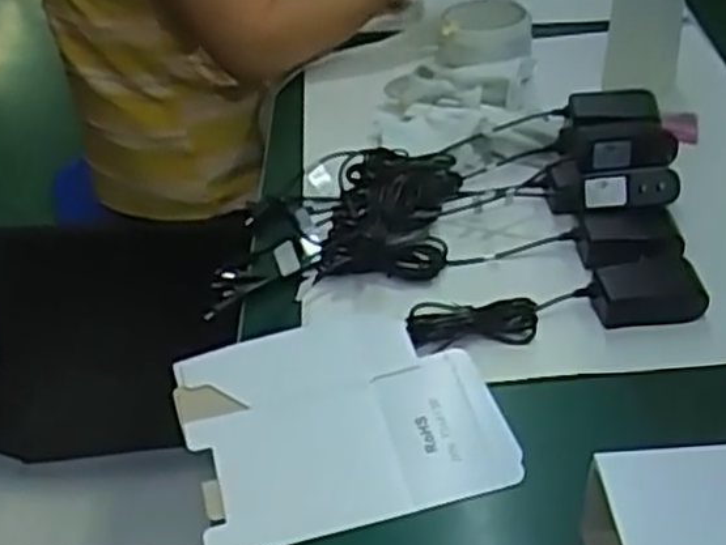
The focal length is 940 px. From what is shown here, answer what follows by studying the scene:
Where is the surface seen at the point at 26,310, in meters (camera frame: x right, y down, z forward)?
(-0.359, 0.041, 1.010)

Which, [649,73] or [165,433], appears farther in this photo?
[165,433]

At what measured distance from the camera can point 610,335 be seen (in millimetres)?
642

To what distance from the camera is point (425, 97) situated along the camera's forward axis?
89.7 centimetres

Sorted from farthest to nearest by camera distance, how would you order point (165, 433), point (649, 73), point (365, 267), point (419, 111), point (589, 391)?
point (165, 433), point (649, 73), point (419, 111), point (365, 267), point (589, 391)

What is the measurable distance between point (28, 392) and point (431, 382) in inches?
23.50

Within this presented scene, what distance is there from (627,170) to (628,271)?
9.1 cm

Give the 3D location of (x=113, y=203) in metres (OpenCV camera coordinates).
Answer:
(-0.279, -0.077, 1.060)

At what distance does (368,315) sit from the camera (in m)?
0.659

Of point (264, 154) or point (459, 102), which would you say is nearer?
point (459, 102)

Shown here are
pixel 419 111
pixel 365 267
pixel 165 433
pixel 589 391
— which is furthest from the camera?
pixel 165 433

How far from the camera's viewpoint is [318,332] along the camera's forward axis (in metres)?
0.644

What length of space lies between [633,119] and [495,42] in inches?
7.05

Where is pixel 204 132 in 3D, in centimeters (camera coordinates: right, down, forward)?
(-17.6, -15.5, 105.9)

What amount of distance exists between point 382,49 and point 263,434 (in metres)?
0.521

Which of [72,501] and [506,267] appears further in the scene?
[72,501]

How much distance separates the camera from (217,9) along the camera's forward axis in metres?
0.910

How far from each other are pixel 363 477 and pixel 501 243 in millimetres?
259

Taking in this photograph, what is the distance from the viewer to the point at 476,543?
51.2 cm

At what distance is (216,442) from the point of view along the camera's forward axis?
1.876 ft

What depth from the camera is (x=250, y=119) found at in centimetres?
101.8

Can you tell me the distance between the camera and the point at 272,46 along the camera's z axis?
3.015ft

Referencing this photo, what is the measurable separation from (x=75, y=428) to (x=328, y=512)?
0.611m
